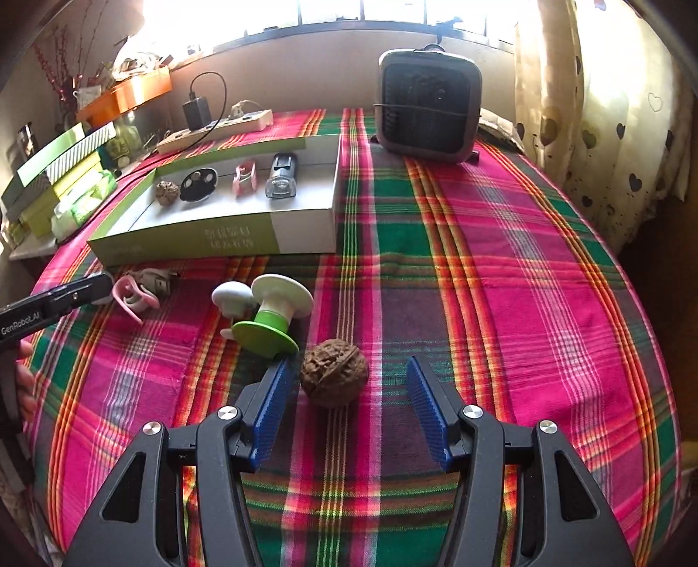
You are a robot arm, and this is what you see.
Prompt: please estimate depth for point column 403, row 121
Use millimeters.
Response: About 247 mm

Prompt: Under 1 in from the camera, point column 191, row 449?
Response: No

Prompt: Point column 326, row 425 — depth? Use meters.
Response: About 0.112 m

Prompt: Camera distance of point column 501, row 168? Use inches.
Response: About 11.0 in

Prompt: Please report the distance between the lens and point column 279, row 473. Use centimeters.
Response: About 9.7 cm

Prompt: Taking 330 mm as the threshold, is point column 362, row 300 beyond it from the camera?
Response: No

